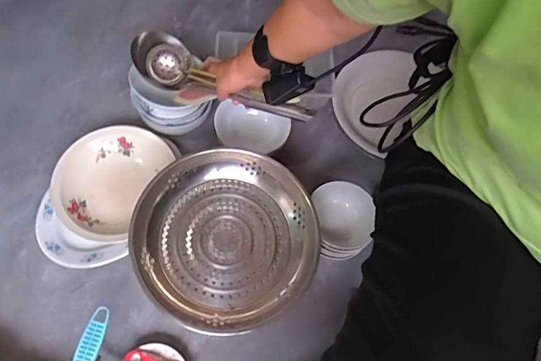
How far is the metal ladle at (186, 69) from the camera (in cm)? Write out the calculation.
Edges: (141, 32), (306, 121)
Physical size ≈ 32.2 cm
Apparent size = √((306 - 141)² + (121 - 32)²) = 187 px
Focal length ≈ 400 px
Distance from the camera = focal length × physical size / apparent size = 400 × 32.2 / 187 = 68.9 cm
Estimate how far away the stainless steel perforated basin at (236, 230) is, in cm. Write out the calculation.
Edges: (128, 241), (321, 241)
Physical size ≈ 30.1 cm
Apparent size = 321 - 128 = 193 px
Distance from the camera = focal length × physical size / apparent size = 400 × 30.1 / 193 = 62.4 cm
